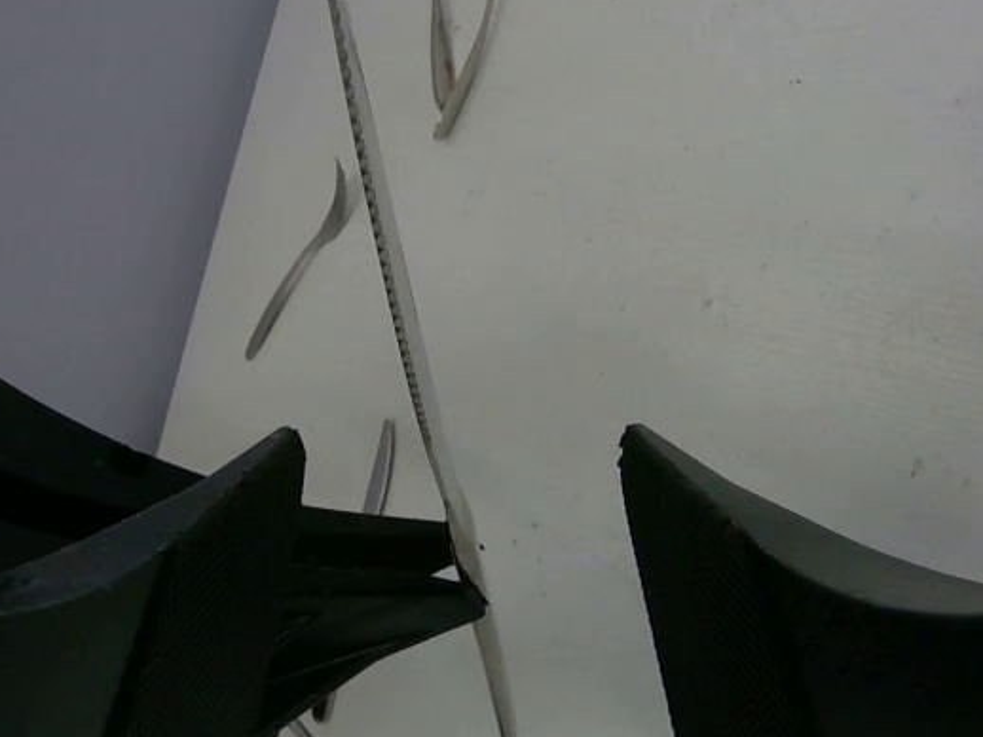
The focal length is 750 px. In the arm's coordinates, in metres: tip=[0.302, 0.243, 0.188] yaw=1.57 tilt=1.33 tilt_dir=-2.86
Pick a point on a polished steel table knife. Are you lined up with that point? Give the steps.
Polished steel table knife: pixel (424, 382)
Spot straight below the gripper: (838, 495)
Error right in the picture: about -0.222 m
Error up in the picture: about 0.085 m
Picture right, in the arm's axes = (cos(yaw), sin(yaw)) = (cos(1.57), sin(1.57)) = (0.001, 1.000)
Picture up, in the arm's axes = (-sin(yaw), cos(yaw)) = (-1.000, 0.001)
Move = error right * picture right + error up * picture up = -0.222 * (0.001, 1.000) + 0.085 * (-1.000, 0.001) = (-0.085, -0.222) m
Target = tip + move = (0.302, 0.243) + (-0.085, -0.222) = (0.217, 0.021) m
Distance to move = sqrt((-0.085)^2 + (-0.222)^2) = 0.238 m
Lined up (within 0.02 m)? 0.238 >= 0.02, so no
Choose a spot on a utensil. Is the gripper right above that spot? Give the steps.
Utensil: pixel (338, 213)
Spot straight below the gripper: (838, 495)
Error right in the picture: about -0.318 m
Error up in the picture: about 0.231 m
Picture right, in the arm's axes = (cos(yaw), sin(yaw)) = (cos(1.57), sin(1.57)) = (0.001, 1.000)
Picture up, in the arm's axes = (-sin(yaw), cos(yaw)) = (-1.000, 0.001)
Move = error right * picture right + error up * picture up = -0.318 * (0.001, 1.000) + 0.231 * (-1.000, 0.001) = (-0.231, -0.318) m
Target = tip + move = (0.302, 0.243) + (-0.231, -0.318) = (0.071, -0.075) m
Distance to move = sqrt((-0.231)^2 + (-0.318)^2) = 0.393 m
Lined up (within 0.02 m)? 0.393 >= 0.02, so no
